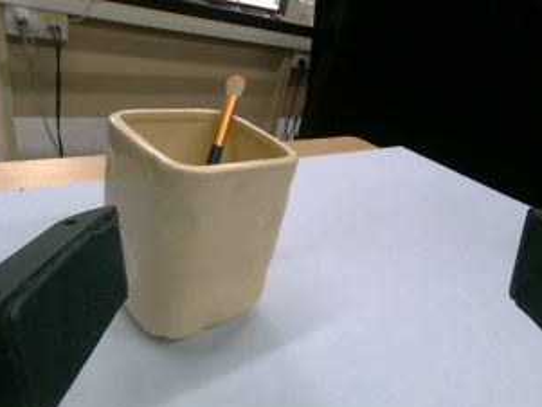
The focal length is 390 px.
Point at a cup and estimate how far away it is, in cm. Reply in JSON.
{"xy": [202, 211], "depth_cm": 17.8}
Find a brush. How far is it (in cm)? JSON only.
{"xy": [216, 148], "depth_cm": 24.1}
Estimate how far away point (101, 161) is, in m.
0.443
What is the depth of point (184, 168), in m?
0.168
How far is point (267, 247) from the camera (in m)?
0.225
